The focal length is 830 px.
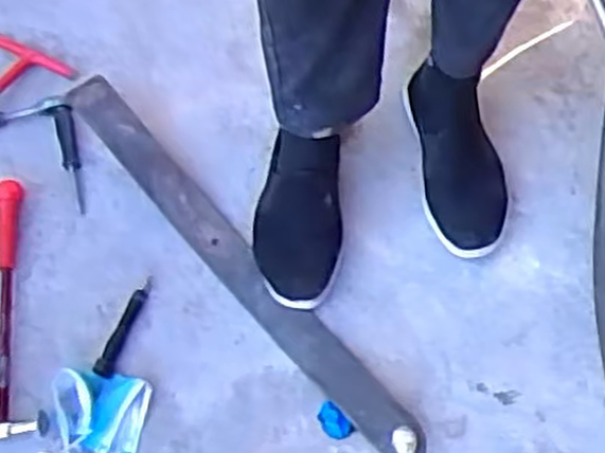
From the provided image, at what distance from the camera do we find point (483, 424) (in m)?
0.845

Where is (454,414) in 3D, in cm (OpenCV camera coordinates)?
(15.6, 19.4, 85.6)

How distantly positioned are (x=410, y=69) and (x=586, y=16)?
0.818 feet

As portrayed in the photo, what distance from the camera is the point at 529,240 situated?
0.920m

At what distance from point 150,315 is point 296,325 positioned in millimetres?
157

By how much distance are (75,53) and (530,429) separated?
0.724 meters

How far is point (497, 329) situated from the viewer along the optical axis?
88.7 cm

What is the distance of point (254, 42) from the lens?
1064mm

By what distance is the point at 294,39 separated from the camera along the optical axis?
30.48 inches

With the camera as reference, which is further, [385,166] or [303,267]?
[385,166]

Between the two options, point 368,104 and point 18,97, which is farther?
point 18,97

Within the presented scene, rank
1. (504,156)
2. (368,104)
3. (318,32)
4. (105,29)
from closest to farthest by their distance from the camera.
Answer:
(318,32) → (368,104) → (504,156) → (105,29)

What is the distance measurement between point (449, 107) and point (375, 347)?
27.1cm

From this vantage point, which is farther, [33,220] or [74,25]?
[74,25]

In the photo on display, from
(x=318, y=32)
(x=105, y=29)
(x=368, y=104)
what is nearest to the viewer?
(x=318, y=32)

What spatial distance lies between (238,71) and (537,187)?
393 millimetres

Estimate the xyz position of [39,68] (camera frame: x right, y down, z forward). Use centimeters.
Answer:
(-33.8, -20.5, 109.5)

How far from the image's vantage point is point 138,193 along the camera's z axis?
976 millimetres

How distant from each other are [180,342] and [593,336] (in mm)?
440

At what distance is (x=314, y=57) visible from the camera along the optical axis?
793 mm

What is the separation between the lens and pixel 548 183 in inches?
37.29

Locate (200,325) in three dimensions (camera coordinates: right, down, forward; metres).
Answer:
(-0.109, 0.107, 0.915)

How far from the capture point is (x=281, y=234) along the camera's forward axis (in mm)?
914
